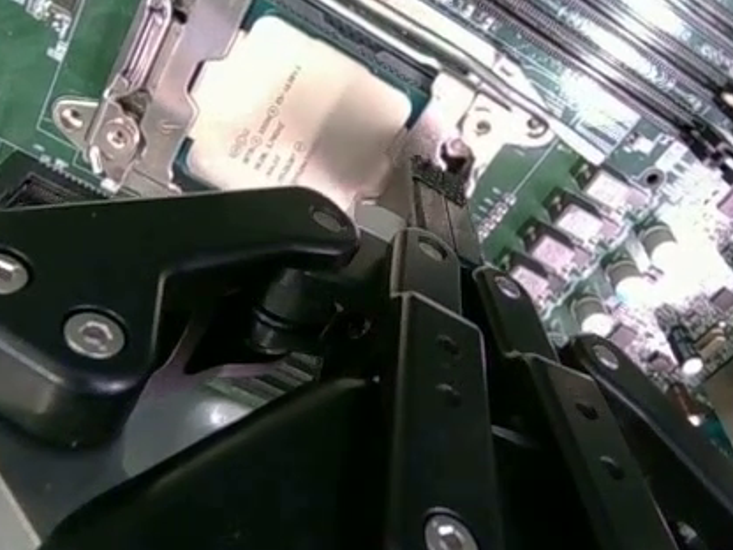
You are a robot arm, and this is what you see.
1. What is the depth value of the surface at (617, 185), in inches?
I'd say 6.3in.
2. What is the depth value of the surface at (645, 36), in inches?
I'd say 5.7in.
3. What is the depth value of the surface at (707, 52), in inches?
I'd say 5.7in.
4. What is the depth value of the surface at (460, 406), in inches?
I'd say 3.3in.
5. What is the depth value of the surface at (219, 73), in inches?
I'd say 5.9in.
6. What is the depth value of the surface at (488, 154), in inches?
I'd say 6.3in.
